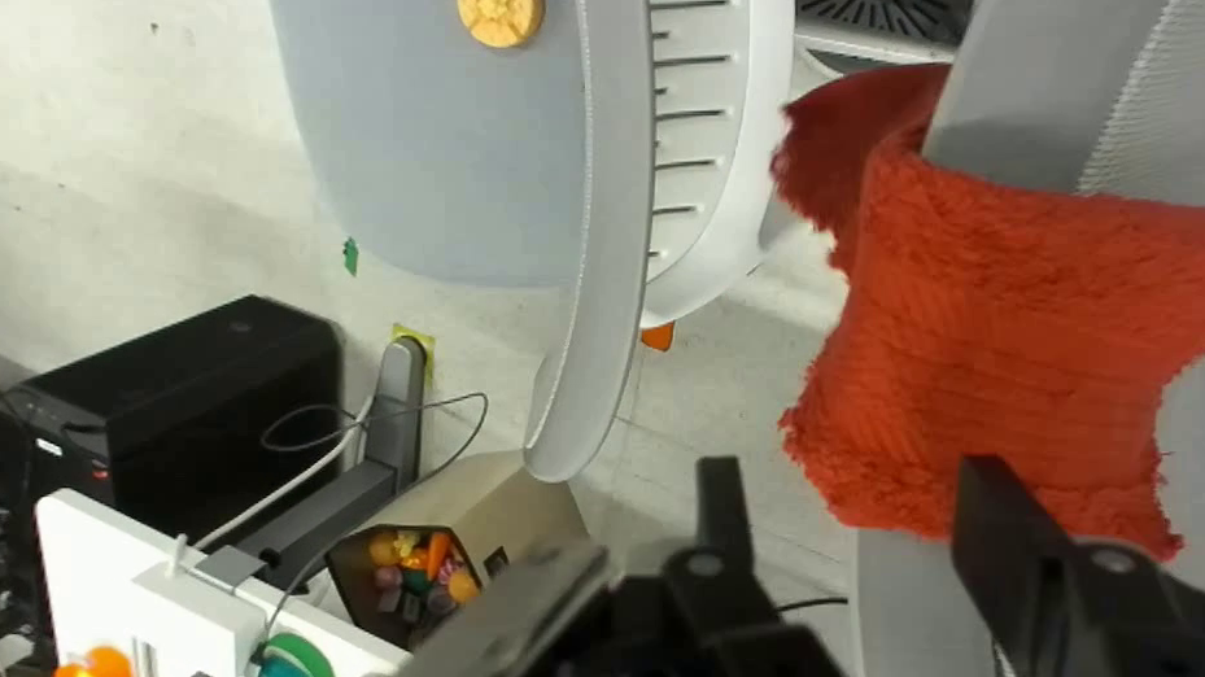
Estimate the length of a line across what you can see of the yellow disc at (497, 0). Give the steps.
Physical size ≈ 7.5 cm
Edges: (457, 0), (541, 0)
Size in the image = 541 − 457 = 84 px
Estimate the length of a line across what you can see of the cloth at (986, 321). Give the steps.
Physical size ≈ 9.4 cm
Edges: (892, 528), (1045, 193)
Size in the image = √((1045 − 892)² + (528 − 193)²) = 368 px
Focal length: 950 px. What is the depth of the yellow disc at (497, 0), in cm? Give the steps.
Distance = focal length × physical size ÷ size in the image = 950 × 7.5 ÷ 84 = 84.8 cm
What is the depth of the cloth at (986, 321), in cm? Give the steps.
Distance = focal length × physical size ÷ size in the image = 950 × 9.4 ÷ 368 = 24.3 cm
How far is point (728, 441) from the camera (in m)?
1.452
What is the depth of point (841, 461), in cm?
25.7
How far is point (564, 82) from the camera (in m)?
0.822
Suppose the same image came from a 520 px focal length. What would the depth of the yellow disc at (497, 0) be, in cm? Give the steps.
Distance = focal length × physical size ÷ size in the image = 520 × 7.5 ÷ 84 = 46.4 cm
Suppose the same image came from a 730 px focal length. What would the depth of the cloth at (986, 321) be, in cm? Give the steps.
Distance = focal length × physical size ÷ size in the image = 730 × 9.4 ÷ 368 = 18.6 cm
